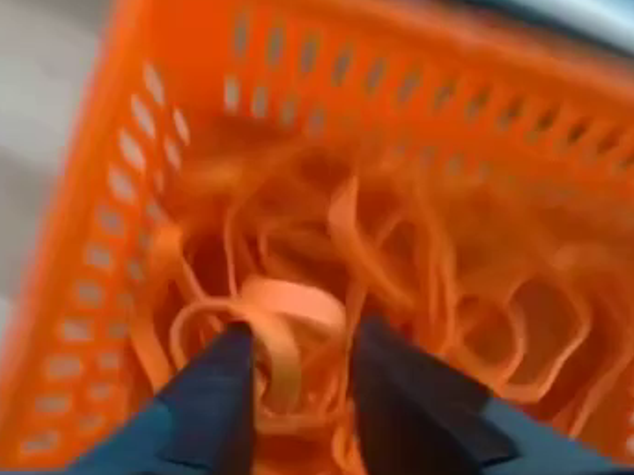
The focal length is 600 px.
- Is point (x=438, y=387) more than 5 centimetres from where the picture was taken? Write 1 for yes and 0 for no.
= 1
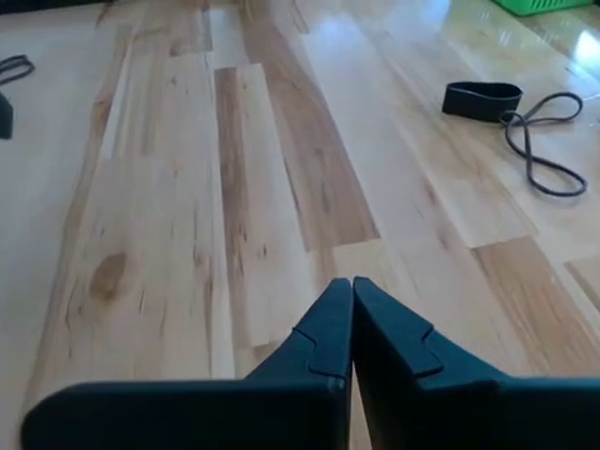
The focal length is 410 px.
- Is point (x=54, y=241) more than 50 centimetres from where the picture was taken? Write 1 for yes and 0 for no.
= 0
